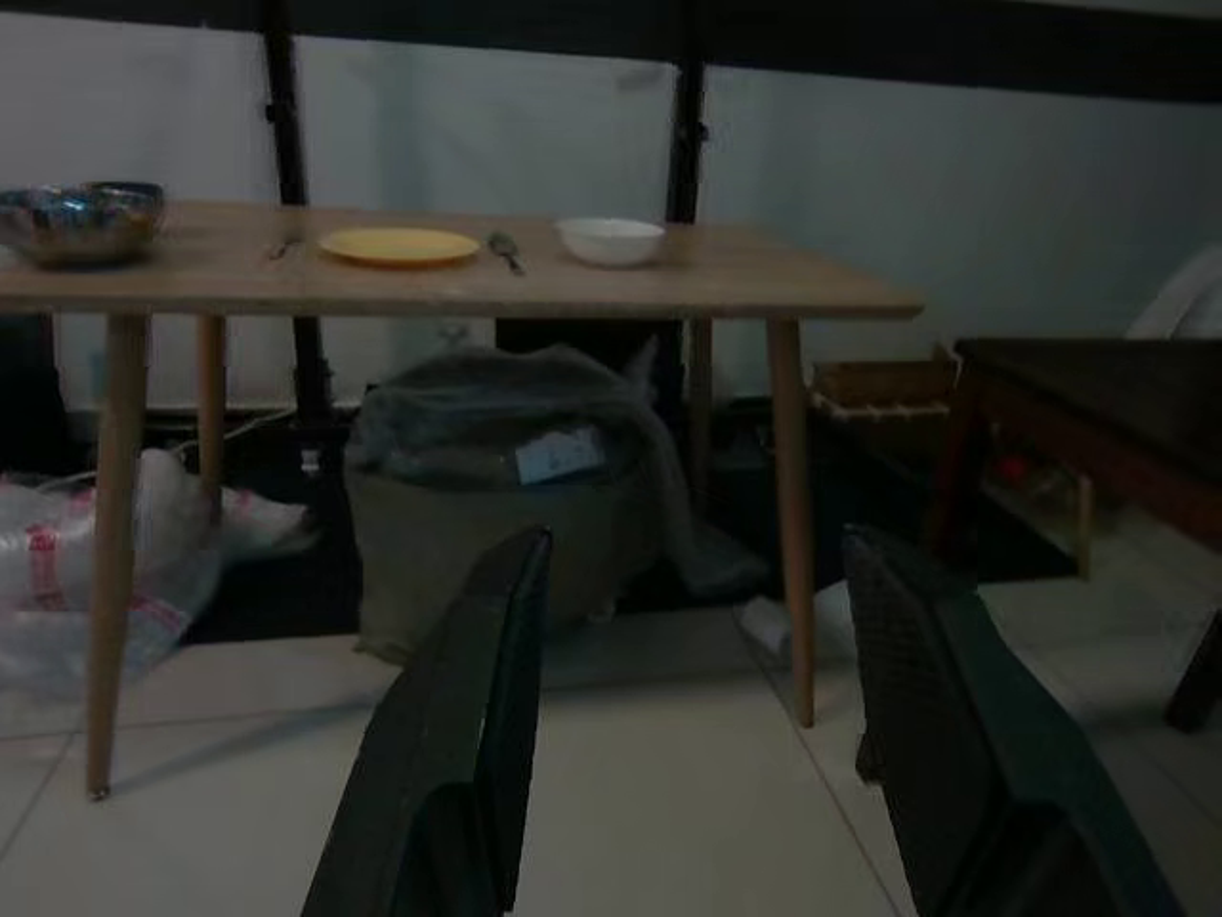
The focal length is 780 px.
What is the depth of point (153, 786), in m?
0.97
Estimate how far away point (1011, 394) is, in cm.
79.4
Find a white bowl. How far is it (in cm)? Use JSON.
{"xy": [613, 243], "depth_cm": 96.2}
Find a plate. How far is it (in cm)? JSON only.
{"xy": [384, 247], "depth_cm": 96.8}
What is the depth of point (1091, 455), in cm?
70.0
